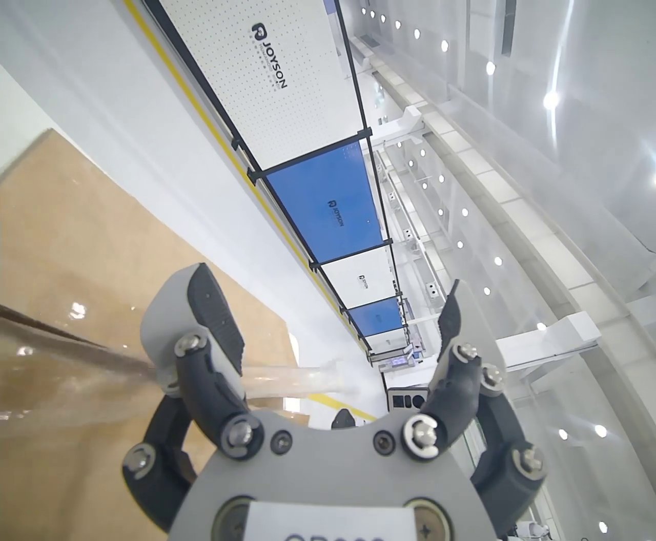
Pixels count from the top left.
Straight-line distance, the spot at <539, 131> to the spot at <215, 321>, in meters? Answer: Around 6.685 m.
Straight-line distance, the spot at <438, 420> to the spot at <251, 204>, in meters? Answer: Around 2.334 m.
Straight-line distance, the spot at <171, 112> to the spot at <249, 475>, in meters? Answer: Around 1.995 m.
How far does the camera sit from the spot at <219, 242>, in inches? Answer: Roughly 62.4 in.
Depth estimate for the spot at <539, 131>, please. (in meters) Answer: Around 4.576 m.
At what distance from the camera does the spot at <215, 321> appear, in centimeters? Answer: About 9.5 cm.
